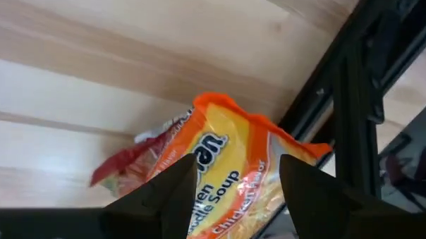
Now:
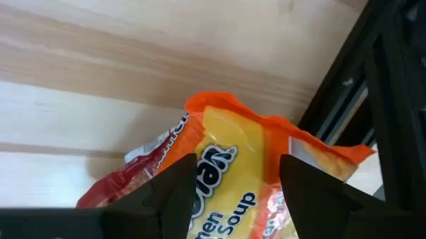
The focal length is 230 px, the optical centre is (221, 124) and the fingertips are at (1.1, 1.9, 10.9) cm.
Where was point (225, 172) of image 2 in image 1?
[218, 154]
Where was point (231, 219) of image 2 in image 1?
[219, 191]
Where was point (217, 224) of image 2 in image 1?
[208, 194]
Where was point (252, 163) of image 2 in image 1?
[238, 149]
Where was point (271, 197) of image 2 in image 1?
[250, 176]
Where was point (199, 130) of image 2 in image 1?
[201, 121]
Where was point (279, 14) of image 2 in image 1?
[269, 33]
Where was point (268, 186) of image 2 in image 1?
[249, 167]
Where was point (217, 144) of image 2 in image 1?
[214, 132]
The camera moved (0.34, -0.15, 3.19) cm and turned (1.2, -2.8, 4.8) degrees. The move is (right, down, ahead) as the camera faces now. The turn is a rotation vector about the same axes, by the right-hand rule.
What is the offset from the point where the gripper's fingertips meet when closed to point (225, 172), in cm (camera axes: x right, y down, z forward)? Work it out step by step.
In image 1: (218, 154)
Lens distortion: small
Corrected for the turn = (218, 154) rotated by (-1.2, 2.8, -4.8) degrees = (232, 159)
Parallax in y = 159 - 172 = -13 px
Pixels from centre = 159 - 124 = 35 px
Depth = (focal length * move down - pixels from centre * move ahead) / parallax = (230 * (-0.15) - 35 * 3.19) / (-13) = (-34.5 - 111.65) / (-13) = -146.15 / (-13) = 11.2 cm
Right of the camera = (x - centre x) * depth / focal length = (225 - 221) * 11.2 / 230 = 0.2 cm
Down from the camera = (y - centre y) * depth / focal length = (172 - 124) * 11.2 / 230 = 2.3 cm
Offset = (right, down, depth) - fingertips = (0.2, 2.3, 11.2) - (1.1, 1.9, 10.9) = (-0.9, 0.4, 0.3) cm
If I closed now, would that point be between the fingertips? yes
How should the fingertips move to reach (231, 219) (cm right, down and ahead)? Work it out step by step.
In image 1: (219, 191)
Lens distortion: small
Corrected for the turn = (219, 191) rotated by (-1.2, 2.8, -4.8) degrees = (236, 196)
Parallax in y = 196 - 219 = -23 px
Pixels from centre = 196 - 124 = 72 px
Depth = (focal length * move down - pixels from centre * move ahead) / parallax = (230 * (-0.15) - 72 * 3.19) / (-23) = (-34.5 - 229.68) / (-23) = -264.18 / (-23) = 11.5 cm
Right of the camera = (x - centre x) * depth / focal length = (231 - 221) * 11.5 / 230 = 0.5 cm
Down from the camera = (y - centre y) * depth / focal length = (219 - 124) * 11.5 / 230 = 4.8 cm
Offset = (right, down, depth) - fingertips = (0.5, 4.8, 11.5) - (1.1, 1.9, 10.9) = (-0.6, 2.9, 0.6) cm
If I closed now, would that point be between the fingertips? no
